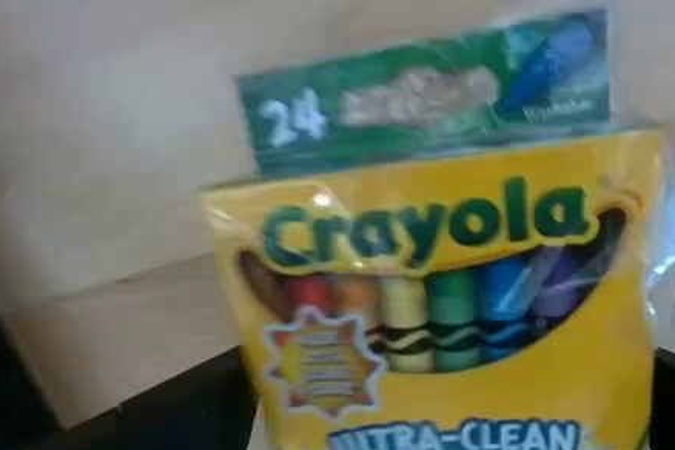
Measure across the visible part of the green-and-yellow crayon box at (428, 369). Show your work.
Real size ≈ 6.7 cm
Edge pixels: (261, 393), (653, 339)
Size in the image = √((653 − 261)² + (393 − 339)²) = 396 px
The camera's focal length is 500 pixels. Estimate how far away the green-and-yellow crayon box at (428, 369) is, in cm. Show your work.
Depth = focal length × real size ÷ size in the image = 500 × 6.7 ÷ 396 = 8.5 cm
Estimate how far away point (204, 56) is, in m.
0.10
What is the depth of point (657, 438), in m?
0.09
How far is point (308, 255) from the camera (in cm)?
8.1
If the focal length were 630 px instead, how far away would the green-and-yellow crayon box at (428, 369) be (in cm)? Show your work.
Depth = focal length × real size ÷ size in the image = 630 × 6.7 ÷ 396 = 10.7 cm
